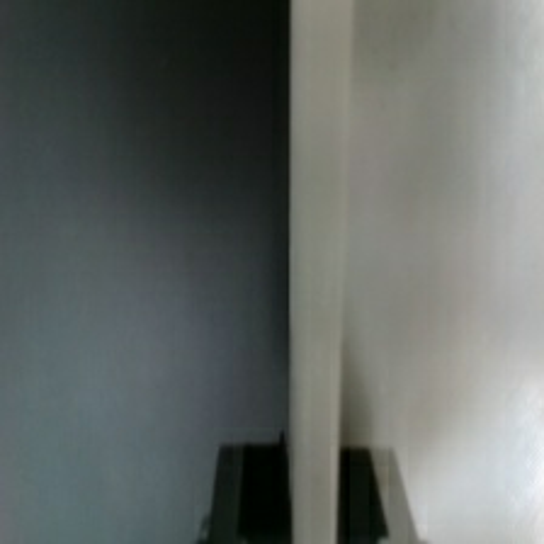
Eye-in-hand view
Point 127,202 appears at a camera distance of 9.5 centimetres.
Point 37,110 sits 9.2 centimetres from the camera.
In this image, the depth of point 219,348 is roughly 10.1 centimetres.
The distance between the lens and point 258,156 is 8.9 centimetres.
